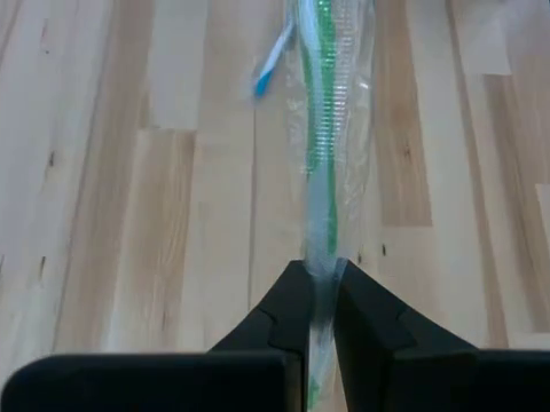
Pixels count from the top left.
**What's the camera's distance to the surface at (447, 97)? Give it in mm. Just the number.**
305

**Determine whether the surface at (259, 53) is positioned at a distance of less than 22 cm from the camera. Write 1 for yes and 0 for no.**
0

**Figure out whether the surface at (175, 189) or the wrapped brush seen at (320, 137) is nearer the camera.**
wrapped brush seen at (320, 137)

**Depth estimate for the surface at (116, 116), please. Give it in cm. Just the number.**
28.7

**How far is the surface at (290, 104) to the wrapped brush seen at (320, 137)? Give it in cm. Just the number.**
21.3

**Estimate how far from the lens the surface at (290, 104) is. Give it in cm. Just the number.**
29.7

